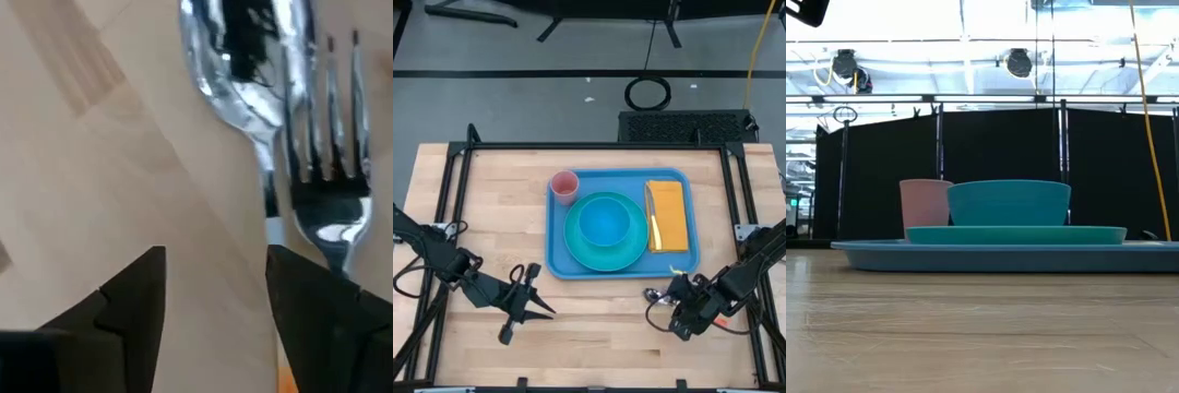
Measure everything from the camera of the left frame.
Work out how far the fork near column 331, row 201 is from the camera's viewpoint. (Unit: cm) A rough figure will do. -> 11 centimeters.
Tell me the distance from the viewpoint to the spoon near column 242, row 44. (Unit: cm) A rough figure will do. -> 11 centimeters.
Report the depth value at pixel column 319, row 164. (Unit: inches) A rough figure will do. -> 4 inches.
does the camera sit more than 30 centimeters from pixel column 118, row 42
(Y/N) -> N.
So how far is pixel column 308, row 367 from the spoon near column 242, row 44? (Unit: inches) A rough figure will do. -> 4 inches.
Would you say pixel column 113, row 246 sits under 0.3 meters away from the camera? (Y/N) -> Y.
